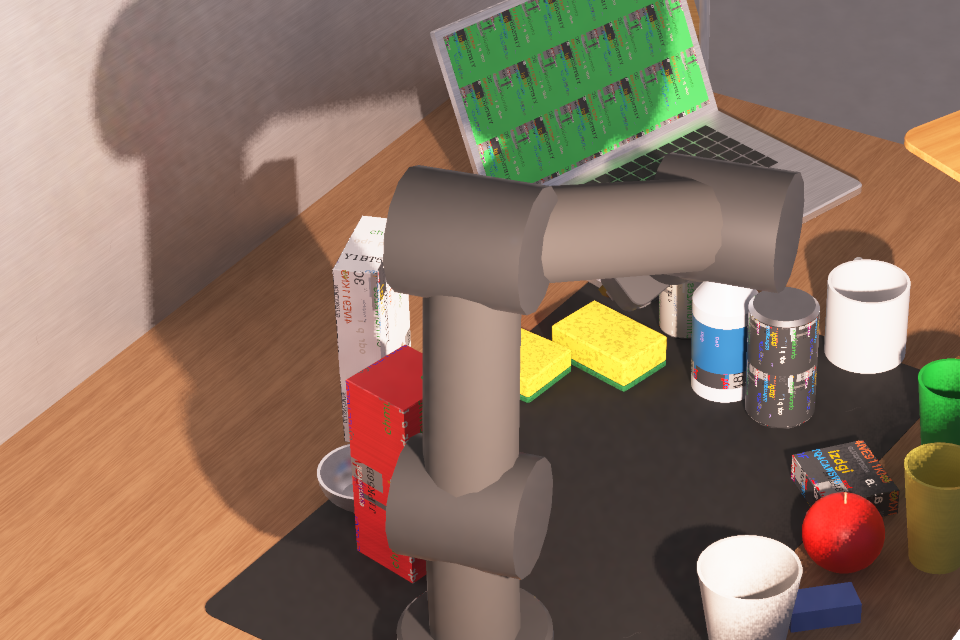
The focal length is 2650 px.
**How far is the cup @ (748,588) located from the sponge @ (611,345)?
(A) 0.2 m
(B) 0.7 m
(C) 0.4 m
(D) 1.4 m**
C

**is the block @ (825,607) over 0.08 m wide
(A) No
(B) Yes**
A

